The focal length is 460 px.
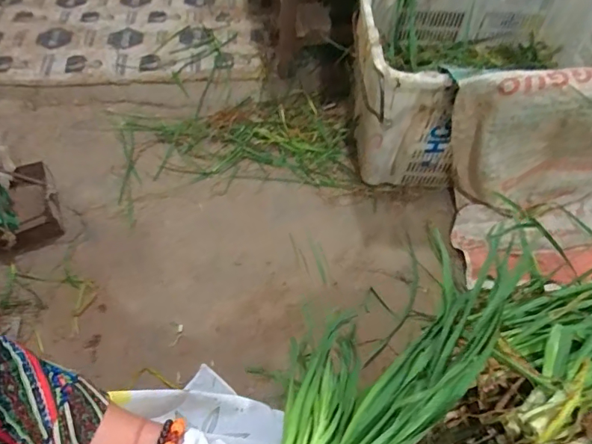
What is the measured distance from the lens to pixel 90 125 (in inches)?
58.58

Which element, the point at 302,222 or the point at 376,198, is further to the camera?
the point at 376,198

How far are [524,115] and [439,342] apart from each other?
711 millimetres

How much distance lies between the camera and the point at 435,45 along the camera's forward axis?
1511mm

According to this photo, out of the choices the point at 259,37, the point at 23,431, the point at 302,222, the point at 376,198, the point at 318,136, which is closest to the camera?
the point at 23,431

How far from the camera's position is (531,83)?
99.6 cm

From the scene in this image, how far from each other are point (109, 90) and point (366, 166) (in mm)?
922

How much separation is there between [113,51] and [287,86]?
0.704m

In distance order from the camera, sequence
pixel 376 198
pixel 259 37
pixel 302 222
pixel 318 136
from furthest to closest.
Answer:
pixel 259 37 > pixel 318 136 > pixel 376 198 > pixel 302 222

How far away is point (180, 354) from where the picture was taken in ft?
3.142

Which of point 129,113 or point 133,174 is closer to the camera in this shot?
point 133,174

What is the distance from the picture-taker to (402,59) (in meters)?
1.422

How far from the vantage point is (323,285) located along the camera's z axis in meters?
1.076

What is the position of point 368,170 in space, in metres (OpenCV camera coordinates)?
(0.185, -0.130, 1.266)

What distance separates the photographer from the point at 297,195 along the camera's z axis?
1.248 m

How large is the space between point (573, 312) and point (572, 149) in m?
0.768

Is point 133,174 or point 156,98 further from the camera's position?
point 156,98

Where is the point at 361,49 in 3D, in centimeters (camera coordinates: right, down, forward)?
(15.3, -41.6, 120.1)

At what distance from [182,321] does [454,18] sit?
1174 mm

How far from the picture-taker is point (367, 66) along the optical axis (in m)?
1.157

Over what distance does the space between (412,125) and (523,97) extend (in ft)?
0.760

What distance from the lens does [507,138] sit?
109.5 cm

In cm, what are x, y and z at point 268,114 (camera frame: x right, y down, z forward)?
(-9.4, -33.5, 150.5)
